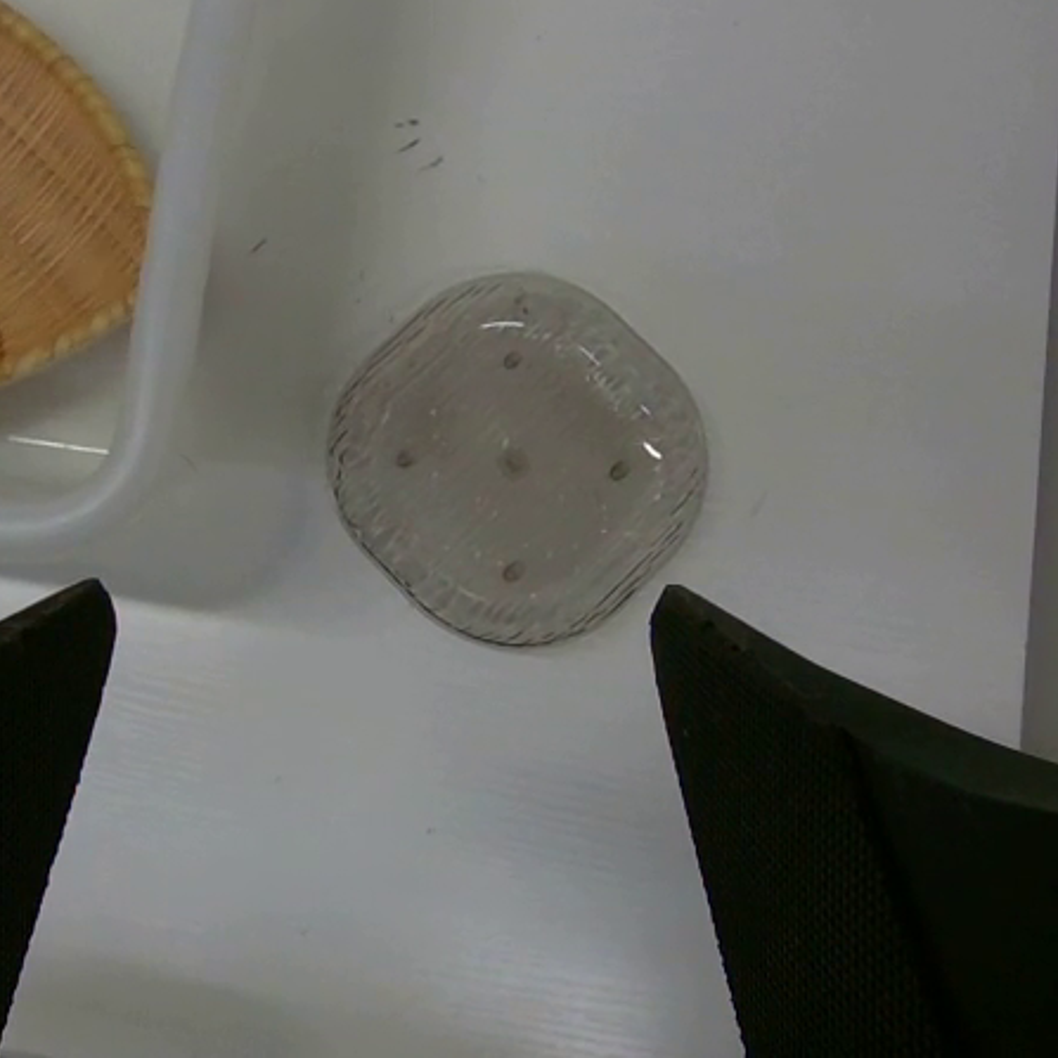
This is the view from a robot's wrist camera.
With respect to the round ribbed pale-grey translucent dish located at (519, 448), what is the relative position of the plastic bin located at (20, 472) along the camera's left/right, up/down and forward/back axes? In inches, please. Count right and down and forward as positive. -8.3, +0.4, -0.2
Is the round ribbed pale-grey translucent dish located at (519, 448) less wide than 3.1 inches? no
